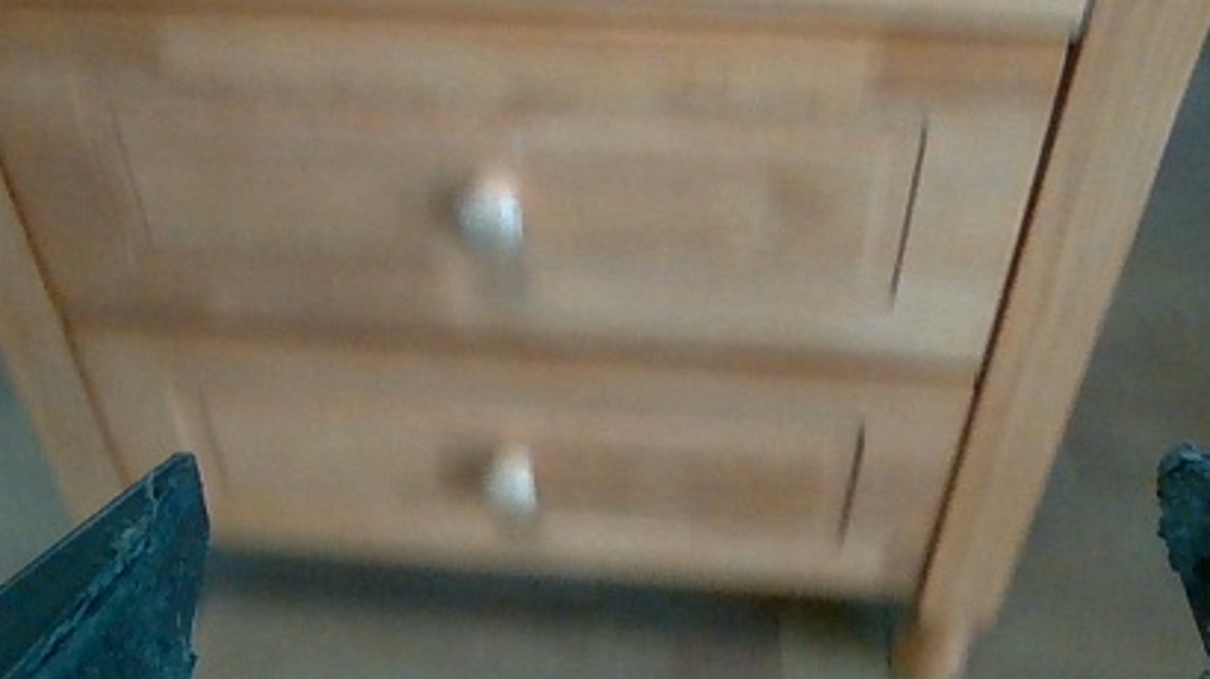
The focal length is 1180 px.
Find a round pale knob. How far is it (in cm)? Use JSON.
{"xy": [514, 500], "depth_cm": 52.1}
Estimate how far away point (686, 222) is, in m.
0.426
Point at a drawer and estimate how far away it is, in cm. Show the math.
Pixel: (559, 184)
Edges: (0, 156), (1022, 210)
Size in the image = √((1022 - 0)² + (210 - 156)²) = 1023 px
Actual size ≈ 37.0 cm
Depth = focal length × actual size / size in the image = 1180 × 37.0 / 1023 = 42.7 cm
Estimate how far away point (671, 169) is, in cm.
41.2
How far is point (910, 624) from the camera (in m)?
0.603
